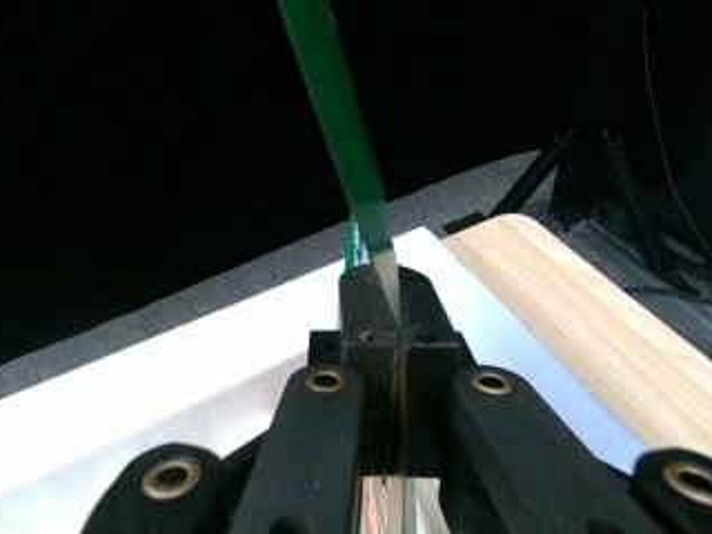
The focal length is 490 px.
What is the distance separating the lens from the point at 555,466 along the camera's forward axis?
5.5 centimetres

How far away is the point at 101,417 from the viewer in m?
0.337

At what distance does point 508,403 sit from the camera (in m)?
0.066

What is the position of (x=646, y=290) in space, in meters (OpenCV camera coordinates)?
(0.684, 0.055, 1.173)

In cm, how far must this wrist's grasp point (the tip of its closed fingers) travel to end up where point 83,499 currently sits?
21.4

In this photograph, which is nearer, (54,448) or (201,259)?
(54,448)

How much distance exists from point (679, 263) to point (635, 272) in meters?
0.094

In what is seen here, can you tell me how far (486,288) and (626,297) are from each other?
0.108 m

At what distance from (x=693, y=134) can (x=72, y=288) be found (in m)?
1.298

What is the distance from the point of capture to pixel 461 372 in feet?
0.243

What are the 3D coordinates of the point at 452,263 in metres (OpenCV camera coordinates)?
(0.079, -0.003, 0.404)

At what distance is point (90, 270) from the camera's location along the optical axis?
897 mm

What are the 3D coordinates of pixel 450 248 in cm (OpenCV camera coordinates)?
(8.5, -1.7, 44.3)

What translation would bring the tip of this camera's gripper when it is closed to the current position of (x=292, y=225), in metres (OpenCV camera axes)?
(-0.143, -0.097, 0.942)

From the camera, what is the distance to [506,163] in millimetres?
1396

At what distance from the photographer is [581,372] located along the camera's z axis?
0.344 m

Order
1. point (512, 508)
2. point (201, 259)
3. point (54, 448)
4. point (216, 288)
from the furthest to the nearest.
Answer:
point (216, 288), point (201, 259), point (54, 448), point (512, 508)

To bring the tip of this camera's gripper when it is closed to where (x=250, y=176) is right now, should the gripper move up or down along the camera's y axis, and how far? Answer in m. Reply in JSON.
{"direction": "up", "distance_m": 0.181}

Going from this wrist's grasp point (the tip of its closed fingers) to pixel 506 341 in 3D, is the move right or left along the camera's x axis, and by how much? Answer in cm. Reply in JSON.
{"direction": "right", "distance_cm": 10.2}

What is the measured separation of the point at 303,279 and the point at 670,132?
3.362 feet

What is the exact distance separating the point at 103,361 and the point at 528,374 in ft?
1.036

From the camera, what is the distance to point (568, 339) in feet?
1.195

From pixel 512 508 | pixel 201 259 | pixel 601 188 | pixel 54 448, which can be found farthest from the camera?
pixel 601 188

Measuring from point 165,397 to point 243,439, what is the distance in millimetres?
113

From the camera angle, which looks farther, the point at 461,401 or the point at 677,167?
the point at 677,167

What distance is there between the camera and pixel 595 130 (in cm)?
113.7

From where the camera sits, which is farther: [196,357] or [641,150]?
[641,150]
